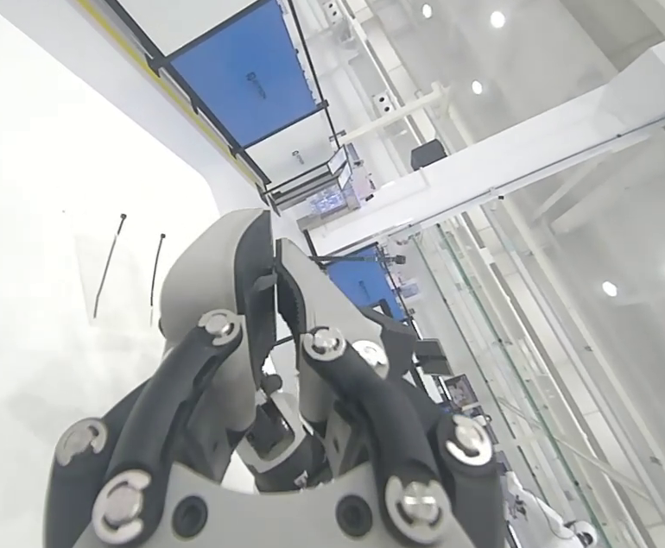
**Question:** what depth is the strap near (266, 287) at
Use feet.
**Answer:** 0.4 ft.

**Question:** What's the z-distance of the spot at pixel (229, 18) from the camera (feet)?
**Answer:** 6.3 ft.

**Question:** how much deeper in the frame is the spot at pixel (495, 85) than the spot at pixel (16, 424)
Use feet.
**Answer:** 11.5 ft.

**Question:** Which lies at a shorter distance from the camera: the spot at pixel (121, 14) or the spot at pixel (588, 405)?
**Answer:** The spot at pixel (121, 14).

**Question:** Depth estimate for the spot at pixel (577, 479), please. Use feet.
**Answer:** 15.5 ft.

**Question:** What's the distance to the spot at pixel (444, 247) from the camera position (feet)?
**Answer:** 15.4 ft.

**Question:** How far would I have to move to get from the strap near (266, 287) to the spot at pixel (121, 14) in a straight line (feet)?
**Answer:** 7.8 ft.

